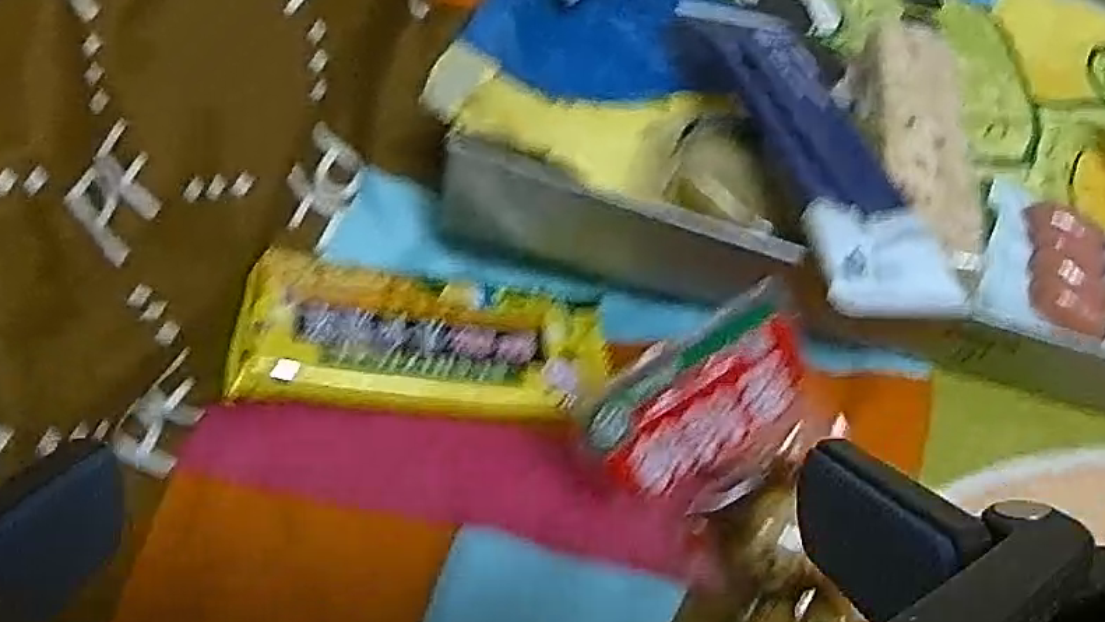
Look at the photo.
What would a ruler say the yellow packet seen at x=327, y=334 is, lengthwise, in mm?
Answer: About 108 mm.
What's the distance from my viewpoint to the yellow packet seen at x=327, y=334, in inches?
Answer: About 11.4 in.
